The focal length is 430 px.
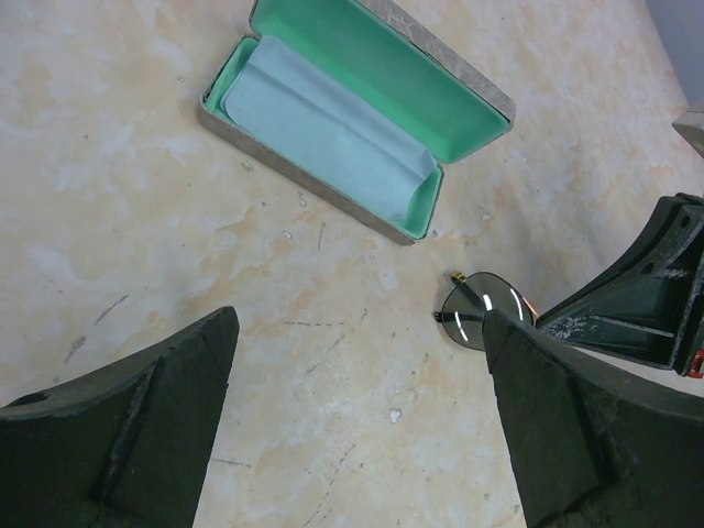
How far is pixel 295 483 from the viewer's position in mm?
230

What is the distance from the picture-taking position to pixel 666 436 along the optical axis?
60 millimetres

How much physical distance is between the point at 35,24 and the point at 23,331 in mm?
157

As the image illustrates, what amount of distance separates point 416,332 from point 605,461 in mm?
212

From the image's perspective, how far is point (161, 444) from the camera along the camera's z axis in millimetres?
95

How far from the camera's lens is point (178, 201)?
0.764 ft

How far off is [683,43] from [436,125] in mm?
541

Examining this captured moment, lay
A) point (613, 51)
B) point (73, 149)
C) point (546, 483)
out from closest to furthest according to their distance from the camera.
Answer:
point (546, 483) → point (73, 149) → point (613, 51)

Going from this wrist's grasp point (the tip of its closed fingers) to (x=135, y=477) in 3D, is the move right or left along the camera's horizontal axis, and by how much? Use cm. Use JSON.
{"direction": "left", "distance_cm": 4.5}

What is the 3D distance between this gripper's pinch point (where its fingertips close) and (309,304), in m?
0.111

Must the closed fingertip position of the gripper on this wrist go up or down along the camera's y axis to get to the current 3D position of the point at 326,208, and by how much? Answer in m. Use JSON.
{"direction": "up", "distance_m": 0.055}

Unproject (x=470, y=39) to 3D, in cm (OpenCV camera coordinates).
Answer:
(10.1, -20.3, 38.4)

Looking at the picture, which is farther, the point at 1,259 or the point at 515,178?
the point at 515,178

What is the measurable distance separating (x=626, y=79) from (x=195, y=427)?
1.964 feet

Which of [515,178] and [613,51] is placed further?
[613,51]

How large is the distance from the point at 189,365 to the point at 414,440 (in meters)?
0.196

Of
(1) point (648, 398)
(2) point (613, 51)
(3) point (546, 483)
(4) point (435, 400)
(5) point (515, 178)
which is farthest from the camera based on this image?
(2) point (613, 51)

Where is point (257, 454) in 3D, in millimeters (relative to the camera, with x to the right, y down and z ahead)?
(-52, 100, 224)

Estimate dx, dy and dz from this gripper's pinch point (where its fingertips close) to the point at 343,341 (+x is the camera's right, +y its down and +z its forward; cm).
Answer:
(-0.9, 2.7, 11.2)

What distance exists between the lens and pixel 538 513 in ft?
0.342

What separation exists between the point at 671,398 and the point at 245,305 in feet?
0.663

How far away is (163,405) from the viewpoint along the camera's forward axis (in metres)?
0.096

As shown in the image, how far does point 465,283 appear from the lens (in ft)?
1.009

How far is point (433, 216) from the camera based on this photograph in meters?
0.317

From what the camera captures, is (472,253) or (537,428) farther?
(472,253)

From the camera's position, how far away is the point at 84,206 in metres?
0.211

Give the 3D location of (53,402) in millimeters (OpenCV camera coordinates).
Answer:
(-52, 23, 73)
